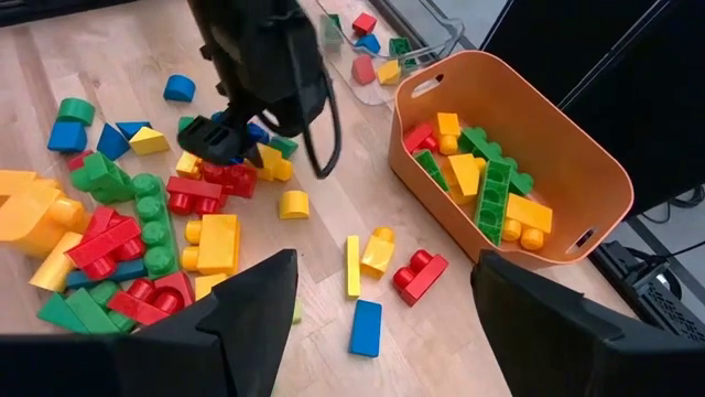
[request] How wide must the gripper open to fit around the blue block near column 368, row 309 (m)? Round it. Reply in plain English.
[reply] The physical width of the blue block near column 368, row 309 comes out to 0.03 m.
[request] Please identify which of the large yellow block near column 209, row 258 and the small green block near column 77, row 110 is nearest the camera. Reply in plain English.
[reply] Depth-wise, of the large yellow block near column 209, row 258 and the small green block near column 77, row 110, the nearer is the large yellow block.
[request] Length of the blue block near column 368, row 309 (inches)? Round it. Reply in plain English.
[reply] The actual length of the blue block near column 368, row 309 is close to 2 in.
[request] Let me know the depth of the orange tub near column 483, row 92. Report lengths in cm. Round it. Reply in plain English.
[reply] The estimated depth of the orange tub near column 483, row 92 from the camera is 50 cm.
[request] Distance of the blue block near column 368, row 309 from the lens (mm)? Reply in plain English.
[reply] The blue block near column 368, row 309 has a depth from the camera of 401 mm.
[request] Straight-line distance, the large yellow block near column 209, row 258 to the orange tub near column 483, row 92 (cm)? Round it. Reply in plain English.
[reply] Between the large yellow block near column 209, row 258 and the orange tub near column 483, row 92, the distance is 41 cm.
